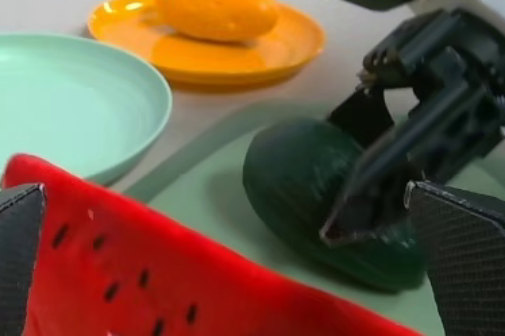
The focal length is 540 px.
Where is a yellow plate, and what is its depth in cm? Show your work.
Position in the image: (127, 23)
Edges: (90, 29), (319, 53)
Span in pixels = sqrt((319 - 90)^2 + (53 - 29)^2) = 230 px
Real span: about 18.0 cm
Depth = focal length * real span / span in pixels = 540 * 18.0 / 230 = 42.3 cm
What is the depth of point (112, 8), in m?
0.459
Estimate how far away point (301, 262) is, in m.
0.231
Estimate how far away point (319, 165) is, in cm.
21.7
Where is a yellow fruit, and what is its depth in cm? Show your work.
Position in the image: (220, 4)
Edges: (155, 4), (277, 4)
Span in pixels = 277 - 155 = 122 px
Real span: about 9.9 cm
Depth = focal length * real span / span in pixels = 540 * 9.9 / 122 = 43.8 cm
